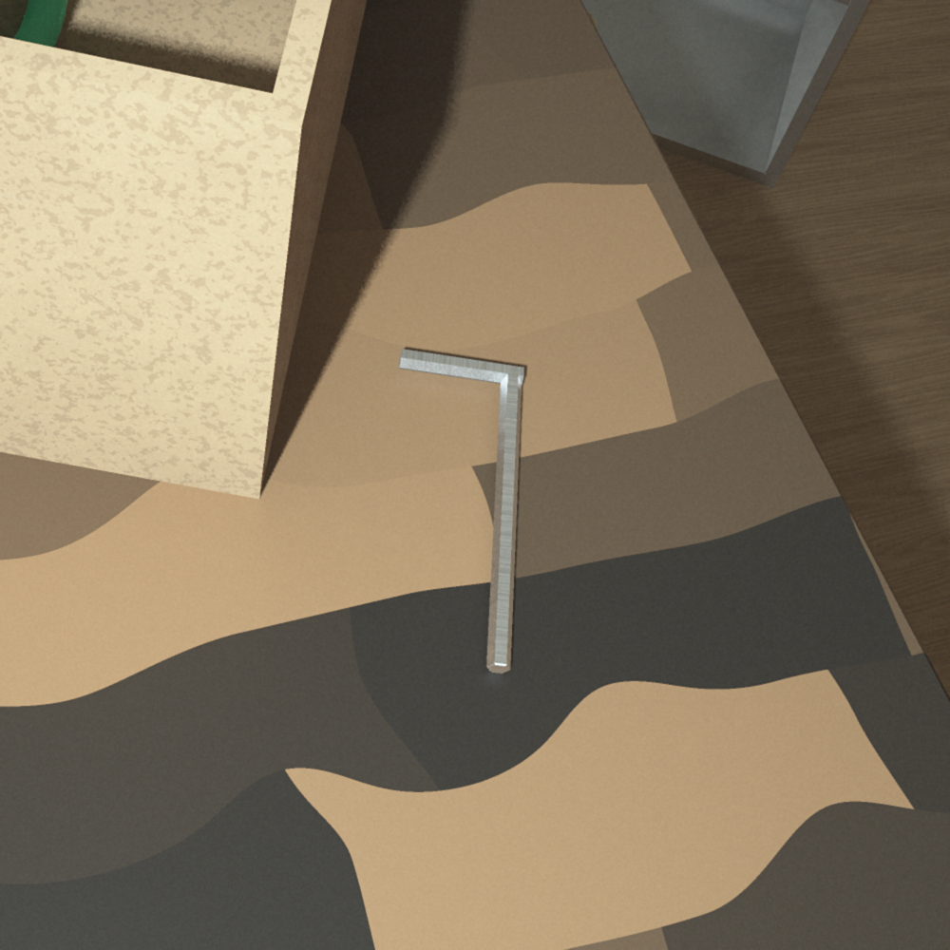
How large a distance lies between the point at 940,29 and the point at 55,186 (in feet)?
5.90

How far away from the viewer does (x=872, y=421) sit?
148.3 centimetres

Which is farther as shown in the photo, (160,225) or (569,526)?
(569,526)

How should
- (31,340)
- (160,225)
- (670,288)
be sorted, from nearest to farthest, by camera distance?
(160,225), (31,340), (670,288)

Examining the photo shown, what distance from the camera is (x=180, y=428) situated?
1.035 feet

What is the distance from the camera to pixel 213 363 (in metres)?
0.29

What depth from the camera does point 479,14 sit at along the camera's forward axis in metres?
0.44

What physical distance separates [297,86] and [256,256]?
0.117 ft

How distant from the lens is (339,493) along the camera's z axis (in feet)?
1.12

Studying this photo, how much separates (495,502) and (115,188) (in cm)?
12.7

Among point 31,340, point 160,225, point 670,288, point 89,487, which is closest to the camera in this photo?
point 160,225

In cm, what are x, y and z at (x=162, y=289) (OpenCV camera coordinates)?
(-5.9, -3.5, 27.6)

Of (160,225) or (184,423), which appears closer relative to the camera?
(160,225)

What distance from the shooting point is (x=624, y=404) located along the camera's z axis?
1.217ft

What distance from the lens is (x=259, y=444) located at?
31.7 cm

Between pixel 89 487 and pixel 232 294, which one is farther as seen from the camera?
pixel 89 487

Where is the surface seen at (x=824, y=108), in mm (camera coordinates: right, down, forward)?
(415, -435, 1723)

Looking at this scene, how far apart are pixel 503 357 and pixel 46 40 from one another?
149 millimetres

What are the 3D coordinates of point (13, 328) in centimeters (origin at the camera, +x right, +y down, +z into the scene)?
(-9.3, -2.9, 29.1)

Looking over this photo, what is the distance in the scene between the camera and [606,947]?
0.973 ft

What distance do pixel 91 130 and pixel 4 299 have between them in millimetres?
55

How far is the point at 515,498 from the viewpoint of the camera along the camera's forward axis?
0.35 meters

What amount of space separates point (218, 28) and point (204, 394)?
154 millimetres
